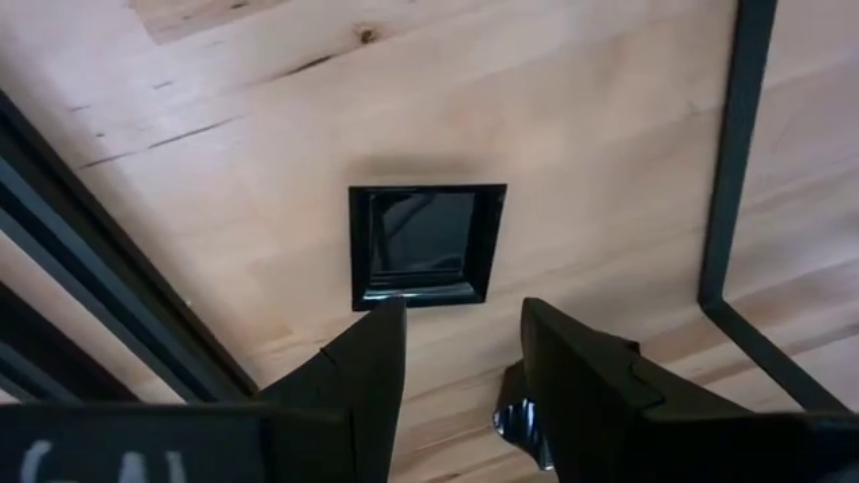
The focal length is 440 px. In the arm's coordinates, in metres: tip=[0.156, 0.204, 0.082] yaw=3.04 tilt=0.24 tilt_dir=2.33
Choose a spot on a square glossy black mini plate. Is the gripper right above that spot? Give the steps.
Square glossy black mini plate: at (422, 227)
Where the gripper would land: (420, 195)
Error right in the image ~ 0.001 m
Error up in the image ~ -0.017 m
Image right, in the arm's axes = (cos(yaw), sin(yaw)) = (cos(3.04), sin(3.04)) = (-0.995, 0.101)
Image up, in the arm's axes = (-sin(yaw), cos(yaw)) = (-0.101, -0.995)
Move = error right * image right + error up * image up = 0.001 * (-0.995, 0.101) + (-0.017) * (-0.101, -0.995) = (0.001, 0.017) m
Target = tip + move = (0.156, 0.204) + (0.001, 0.017) = (0.157, 0.221) m
Distance to move = sqrt(0.001**2 + 0.017**2) = 0.017 m
Lined up (within 0.02 m)? 0.017 < 0.02, so yes
